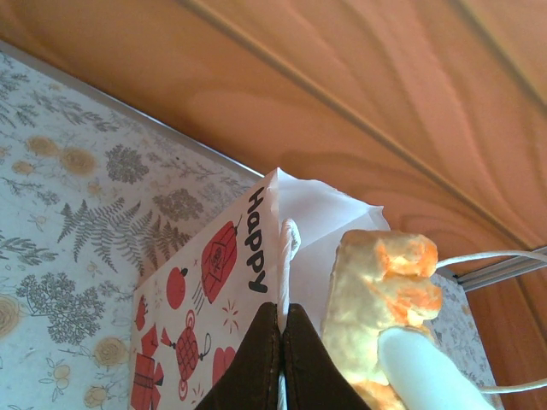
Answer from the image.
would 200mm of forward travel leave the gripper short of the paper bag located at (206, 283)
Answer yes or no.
No.

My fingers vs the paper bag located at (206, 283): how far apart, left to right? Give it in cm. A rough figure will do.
Left by 5cm.

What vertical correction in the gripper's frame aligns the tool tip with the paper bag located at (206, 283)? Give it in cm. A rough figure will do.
Down by 8cm.

